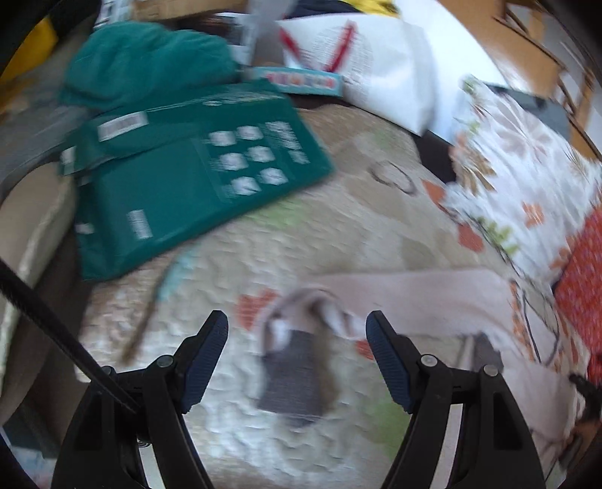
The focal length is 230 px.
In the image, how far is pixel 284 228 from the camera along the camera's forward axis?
261 mm

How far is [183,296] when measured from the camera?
18.5 centimetres

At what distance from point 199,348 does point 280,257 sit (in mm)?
162

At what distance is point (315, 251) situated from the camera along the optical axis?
253mm

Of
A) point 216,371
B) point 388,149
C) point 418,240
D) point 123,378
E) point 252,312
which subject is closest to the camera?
point 123,378

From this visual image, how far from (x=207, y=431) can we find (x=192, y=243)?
0.177 m

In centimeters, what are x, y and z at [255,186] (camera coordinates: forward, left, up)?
(25.3, 4.8, 7.5)

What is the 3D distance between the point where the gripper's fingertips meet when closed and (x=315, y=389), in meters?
0.075

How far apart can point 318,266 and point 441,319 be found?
0.559 feet

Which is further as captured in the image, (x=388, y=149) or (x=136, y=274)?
(x=388, y=149)

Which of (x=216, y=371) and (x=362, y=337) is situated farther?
(x=362, y=337)

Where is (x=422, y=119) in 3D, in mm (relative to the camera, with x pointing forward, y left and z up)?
(485, -340, 362)

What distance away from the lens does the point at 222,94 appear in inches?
10.27

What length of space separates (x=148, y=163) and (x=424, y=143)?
0.650m

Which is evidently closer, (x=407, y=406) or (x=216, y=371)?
(x=407, y=406)

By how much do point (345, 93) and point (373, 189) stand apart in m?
0.292

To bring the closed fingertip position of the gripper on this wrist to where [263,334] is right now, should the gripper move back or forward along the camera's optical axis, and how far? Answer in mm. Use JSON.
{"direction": "forward", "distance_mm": 36}

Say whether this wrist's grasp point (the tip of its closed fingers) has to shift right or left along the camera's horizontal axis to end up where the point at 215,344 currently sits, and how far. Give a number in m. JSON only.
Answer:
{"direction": "left", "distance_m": 0.037}

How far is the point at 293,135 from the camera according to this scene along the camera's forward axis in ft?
0.975

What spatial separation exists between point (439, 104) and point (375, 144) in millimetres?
306

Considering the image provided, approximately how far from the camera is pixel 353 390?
169 millimetres

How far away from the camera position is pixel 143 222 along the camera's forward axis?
0.600 feet

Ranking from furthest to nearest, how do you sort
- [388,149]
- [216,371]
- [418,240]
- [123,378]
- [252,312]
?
[388,149]
[418,240]
[252,312]
[216,371]
[123,378]

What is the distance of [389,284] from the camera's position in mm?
231

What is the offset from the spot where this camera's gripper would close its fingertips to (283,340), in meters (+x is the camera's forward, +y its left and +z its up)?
(0.030, 0.010, -0.030)

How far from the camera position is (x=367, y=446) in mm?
136

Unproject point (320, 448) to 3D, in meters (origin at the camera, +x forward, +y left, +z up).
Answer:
(0.133, -0.018, -0.155)
